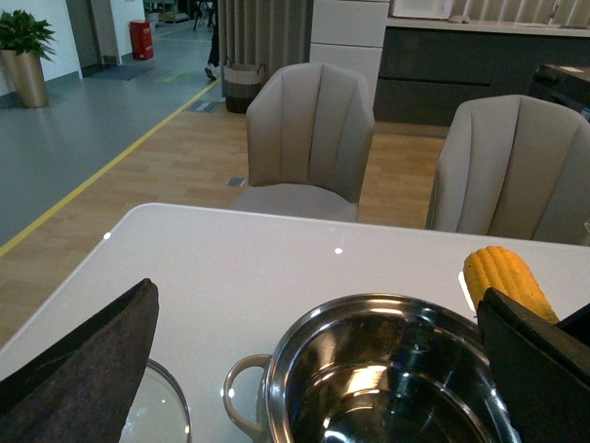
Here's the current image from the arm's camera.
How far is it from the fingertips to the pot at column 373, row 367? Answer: 34.7 cm
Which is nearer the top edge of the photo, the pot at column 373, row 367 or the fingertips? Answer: the fingertips
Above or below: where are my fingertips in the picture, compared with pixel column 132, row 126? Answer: below
